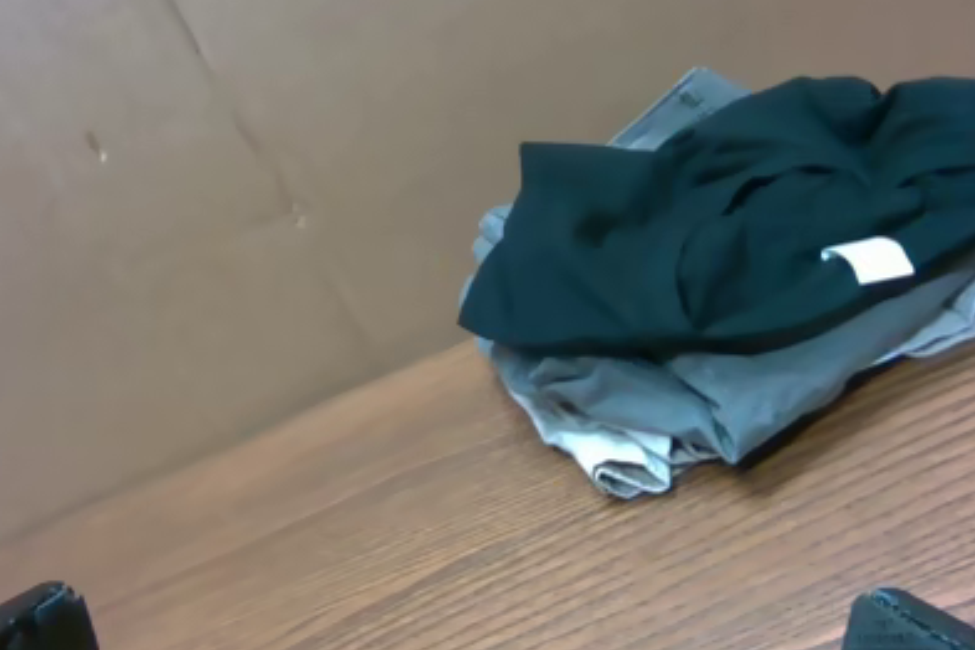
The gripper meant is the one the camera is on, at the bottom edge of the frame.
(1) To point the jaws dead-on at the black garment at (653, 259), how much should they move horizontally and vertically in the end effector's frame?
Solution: right: 3.4 inches; down: 2.2 inches
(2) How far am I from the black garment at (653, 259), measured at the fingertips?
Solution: 12.3 inches
